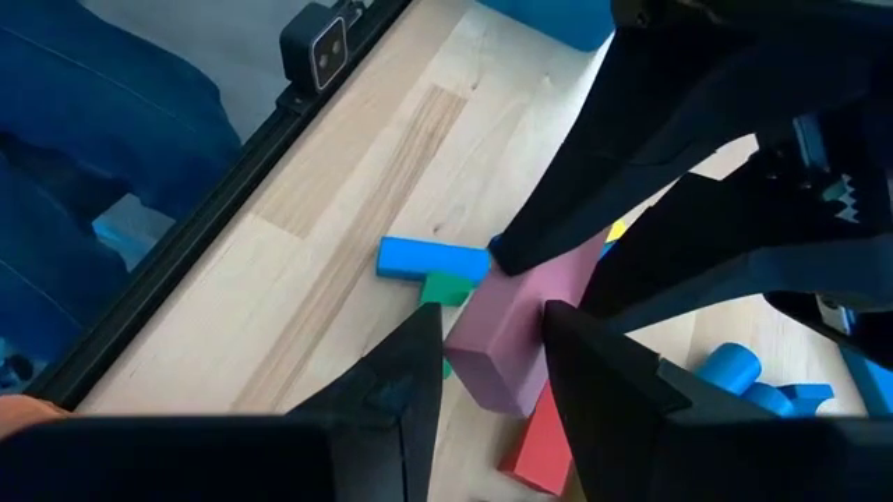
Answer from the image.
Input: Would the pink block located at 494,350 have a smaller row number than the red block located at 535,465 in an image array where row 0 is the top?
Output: yes
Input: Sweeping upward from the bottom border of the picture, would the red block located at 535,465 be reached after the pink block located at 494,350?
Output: no
